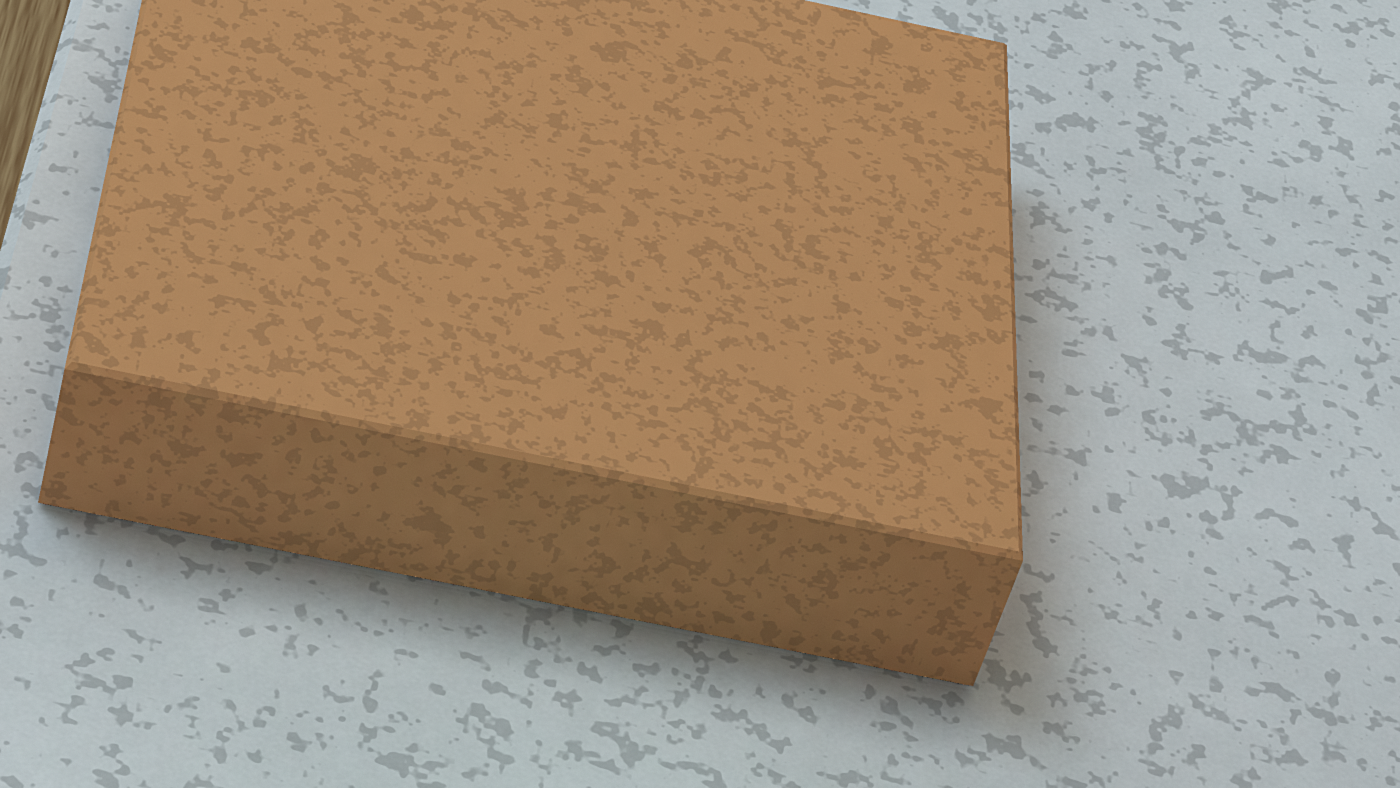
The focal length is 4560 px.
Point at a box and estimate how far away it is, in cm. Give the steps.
Pixel: (569, 309)
Edge pixels: (102, 189), (1016, 368)
Size in the image = sqrt((1016 - 102)**2 + (368 - 189)**2) = 931 px
Actual size ~ 12.9 cm
Distance from the camera = focal length * actual size / size in the image = 4560 * 12.9 / 931 = 63.2 cm
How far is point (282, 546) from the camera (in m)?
0.611
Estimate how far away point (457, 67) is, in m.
0.657
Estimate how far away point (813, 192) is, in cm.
65.6
